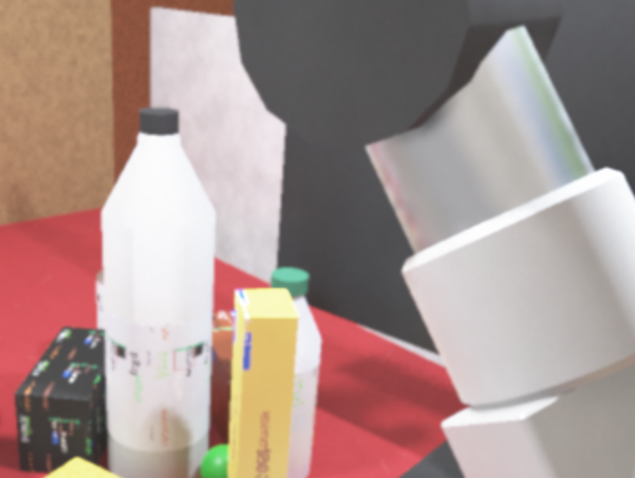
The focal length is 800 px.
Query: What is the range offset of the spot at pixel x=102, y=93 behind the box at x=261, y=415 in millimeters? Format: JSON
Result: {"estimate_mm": 781}
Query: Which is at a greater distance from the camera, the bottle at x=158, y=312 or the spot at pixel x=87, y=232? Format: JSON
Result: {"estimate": "spot at pixel x=87, y=232"}
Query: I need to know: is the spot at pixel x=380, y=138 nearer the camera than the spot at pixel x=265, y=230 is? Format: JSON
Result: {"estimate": true}
